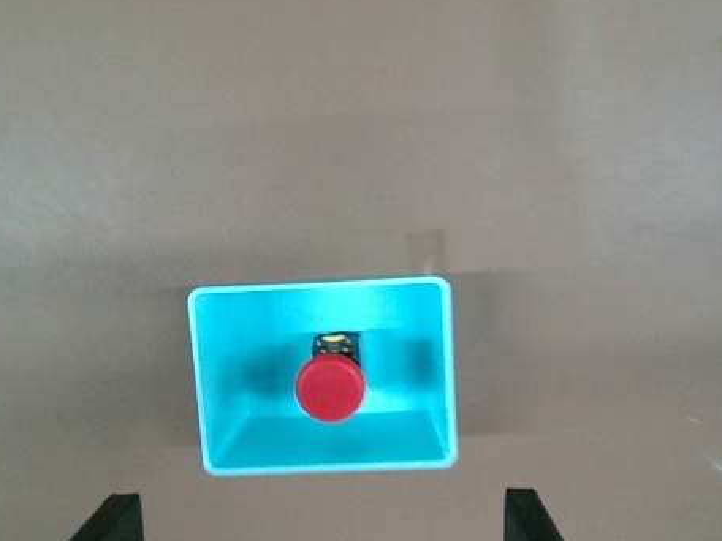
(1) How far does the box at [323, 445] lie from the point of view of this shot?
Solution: 373 millimetres
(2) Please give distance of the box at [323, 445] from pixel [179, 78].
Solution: 249 millimetres
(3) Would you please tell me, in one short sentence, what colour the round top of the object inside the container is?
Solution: The round top is red.
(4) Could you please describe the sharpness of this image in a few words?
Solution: Slightly soft and grainy
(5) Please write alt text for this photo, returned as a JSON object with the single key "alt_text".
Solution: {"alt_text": "Overhead view of an open container with a round-topped object inside, resting on a plain surface, with two dark gripper tips at the bottom edge."}
